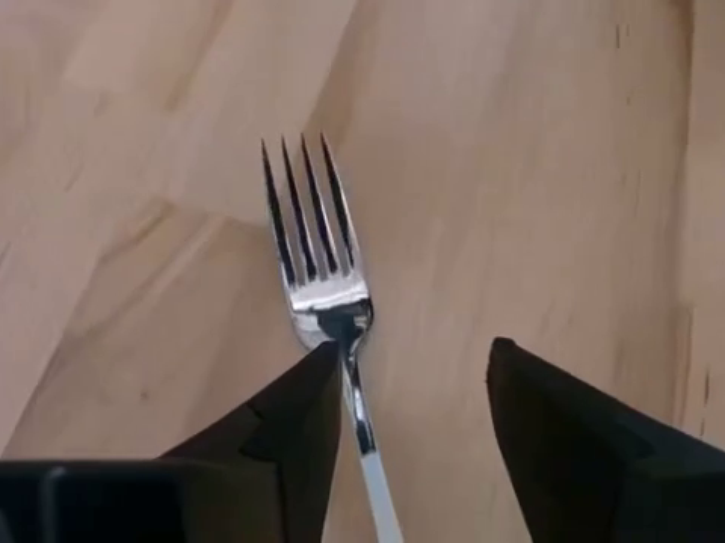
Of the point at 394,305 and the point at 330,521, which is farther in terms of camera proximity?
the point at 394,305

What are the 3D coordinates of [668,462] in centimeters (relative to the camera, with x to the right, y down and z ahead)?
(3.6, 2.3, 5.6)

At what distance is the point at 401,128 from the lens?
178 millimetres

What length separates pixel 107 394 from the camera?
14.2cm

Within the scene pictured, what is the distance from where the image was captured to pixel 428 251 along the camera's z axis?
6.35 inches

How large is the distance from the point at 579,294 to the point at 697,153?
0.078 m

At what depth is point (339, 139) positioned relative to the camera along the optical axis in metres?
0.175

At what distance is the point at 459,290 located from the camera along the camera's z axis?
0.515ft

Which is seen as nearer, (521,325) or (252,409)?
(252,409)

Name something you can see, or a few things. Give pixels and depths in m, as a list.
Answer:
- fork (317, 257): 0.157 m

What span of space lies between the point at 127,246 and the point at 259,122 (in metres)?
0.062

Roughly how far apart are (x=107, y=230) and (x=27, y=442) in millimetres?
66

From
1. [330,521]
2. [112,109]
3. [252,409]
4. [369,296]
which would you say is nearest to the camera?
[252,409]

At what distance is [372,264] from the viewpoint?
159mm

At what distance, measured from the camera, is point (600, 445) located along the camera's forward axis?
0.063 metres

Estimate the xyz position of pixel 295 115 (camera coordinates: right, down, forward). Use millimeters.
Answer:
(-24, -57, 178)

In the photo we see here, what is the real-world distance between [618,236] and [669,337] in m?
0.037

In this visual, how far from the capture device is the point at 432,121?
179mm
